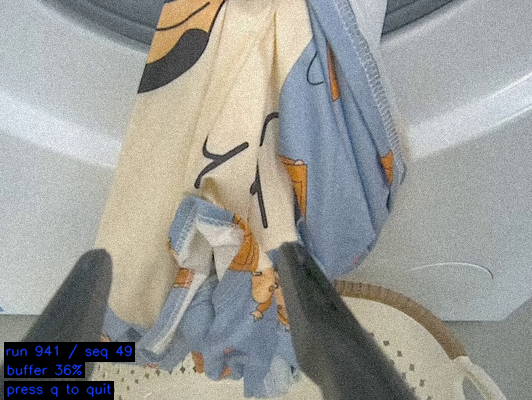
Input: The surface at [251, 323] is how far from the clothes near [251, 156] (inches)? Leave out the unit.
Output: 3.6
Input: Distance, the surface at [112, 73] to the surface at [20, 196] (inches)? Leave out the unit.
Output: 4.4
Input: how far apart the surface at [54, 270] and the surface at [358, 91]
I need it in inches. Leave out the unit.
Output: 11.1
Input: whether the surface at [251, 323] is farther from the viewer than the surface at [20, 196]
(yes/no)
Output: No.
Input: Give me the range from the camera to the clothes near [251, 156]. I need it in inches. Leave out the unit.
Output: 8.1
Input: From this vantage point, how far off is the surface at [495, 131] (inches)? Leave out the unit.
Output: 10.6
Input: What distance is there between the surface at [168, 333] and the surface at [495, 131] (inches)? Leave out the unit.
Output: 9.3
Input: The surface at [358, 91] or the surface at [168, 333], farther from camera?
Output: surface at [168, 333]
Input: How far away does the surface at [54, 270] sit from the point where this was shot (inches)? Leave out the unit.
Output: 13.5
